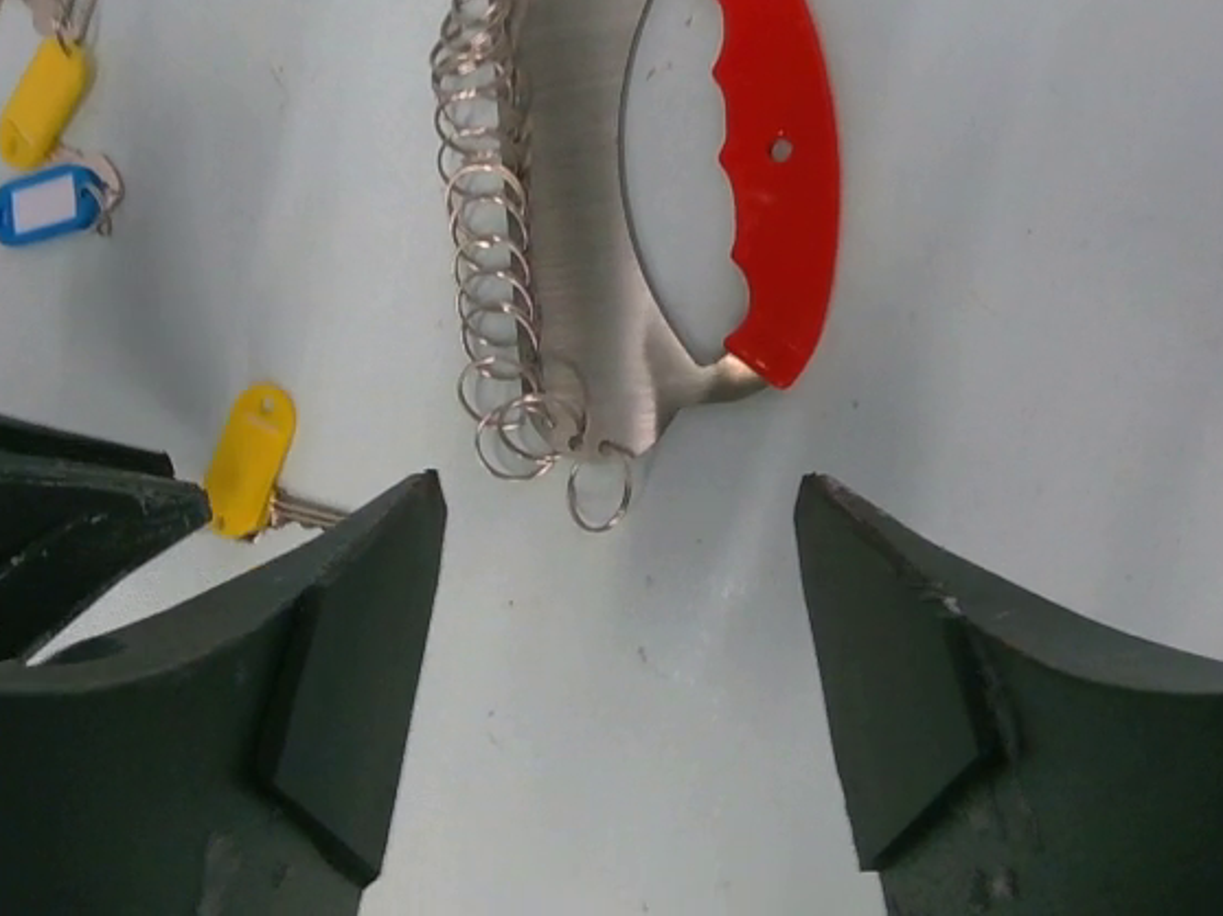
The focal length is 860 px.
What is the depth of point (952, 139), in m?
0.204
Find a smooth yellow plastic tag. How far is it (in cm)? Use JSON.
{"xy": [257, 434], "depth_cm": 26.1}
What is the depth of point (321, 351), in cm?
25.6
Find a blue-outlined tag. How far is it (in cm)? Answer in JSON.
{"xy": [58, 202], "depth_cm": 27.8}
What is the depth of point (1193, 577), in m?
0.192
